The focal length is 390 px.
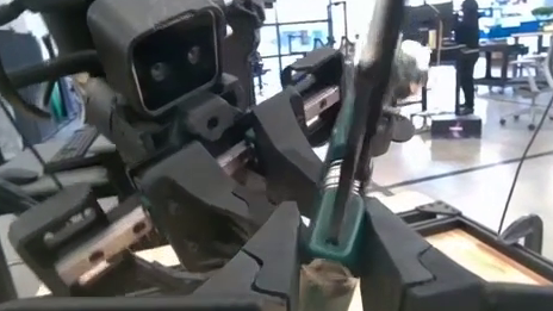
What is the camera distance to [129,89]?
6.89 inches

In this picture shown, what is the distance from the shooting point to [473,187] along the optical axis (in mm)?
2973

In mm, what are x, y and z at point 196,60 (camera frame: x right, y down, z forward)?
(-38, -46, 185)

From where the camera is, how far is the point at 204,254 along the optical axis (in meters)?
0.178

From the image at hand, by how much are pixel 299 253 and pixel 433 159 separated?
3.918m

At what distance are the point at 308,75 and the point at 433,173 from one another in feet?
11.164

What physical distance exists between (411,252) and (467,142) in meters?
4.480

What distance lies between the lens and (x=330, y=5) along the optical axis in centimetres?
560.2

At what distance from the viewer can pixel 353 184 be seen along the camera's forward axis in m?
0.095

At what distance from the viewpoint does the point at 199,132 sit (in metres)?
0.184

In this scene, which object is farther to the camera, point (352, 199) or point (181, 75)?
point (181, 75)

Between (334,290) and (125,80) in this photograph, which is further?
(125,80)

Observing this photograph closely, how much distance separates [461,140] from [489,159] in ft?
2.239

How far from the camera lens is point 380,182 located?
3279 millimetres

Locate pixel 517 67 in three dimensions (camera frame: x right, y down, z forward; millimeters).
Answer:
(3098, -1132, 4852)

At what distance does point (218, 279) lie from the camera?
0.063m

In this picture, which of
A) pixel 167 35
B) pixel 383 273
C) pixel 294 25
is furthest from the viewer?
pixel 294 25

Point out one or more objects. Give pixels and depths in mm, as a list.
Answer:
- green handle strap (335, 221): 92 mm
